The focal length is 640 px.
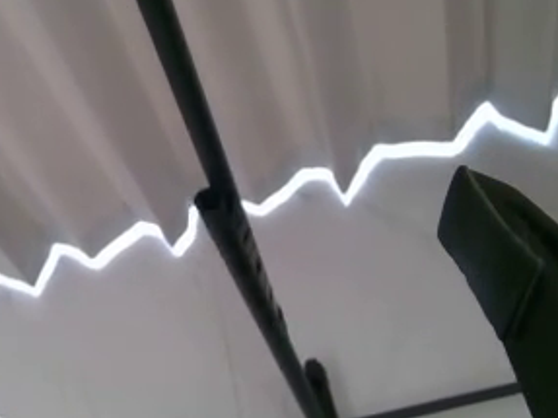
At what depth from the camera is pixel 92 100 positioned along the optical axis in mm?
1133

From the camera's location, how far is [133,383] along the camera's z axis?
1.241 m

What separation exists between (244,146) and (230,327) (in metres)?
0.380

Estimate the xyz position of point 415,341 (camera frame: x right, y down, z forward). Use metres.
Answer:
(0.236, 0.238, 1.214)

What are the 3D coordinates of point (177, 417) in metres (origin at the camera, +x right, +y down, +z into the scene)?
(-0.192, 0.393, 1.191)

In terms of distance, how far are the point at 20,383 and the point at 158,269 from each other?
1.261 feet

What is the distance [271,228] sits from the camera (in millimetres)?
1404

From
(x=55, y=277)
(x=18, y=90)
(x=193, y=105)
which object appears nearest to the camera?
(x=193, y=105)

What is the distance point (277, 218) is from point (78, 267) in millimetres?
465

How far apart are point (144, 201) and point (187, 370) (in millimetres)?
378

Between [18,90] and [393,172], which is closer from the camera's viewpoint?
[18,90]

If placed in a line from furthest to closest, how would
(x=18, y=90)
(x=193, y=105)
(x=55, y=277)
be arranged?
(x=55, y=277) > (x=18, y=90) > (x=193, y=105)

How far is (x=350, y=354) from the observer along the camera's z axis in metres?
1.217

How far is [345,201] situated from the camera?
141.7cm

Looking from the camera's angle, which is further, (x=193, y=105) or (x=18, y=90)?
(x=18, y=90)

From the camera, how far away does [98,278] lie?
1394 mm

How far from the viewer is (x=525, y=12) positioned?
1.258 metres

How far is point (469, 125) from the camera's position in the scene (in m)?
1.459

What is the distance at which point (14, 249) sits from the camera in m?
1.357

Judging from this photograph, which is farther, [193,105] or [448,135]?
[448,135]

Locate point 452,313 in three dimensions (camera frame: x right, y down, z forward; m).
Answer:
(0.304, 0.190, 1.235)

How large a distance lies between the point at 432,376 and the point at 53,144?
81.9 cm

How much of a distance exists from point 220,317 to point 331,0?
0.637 meters
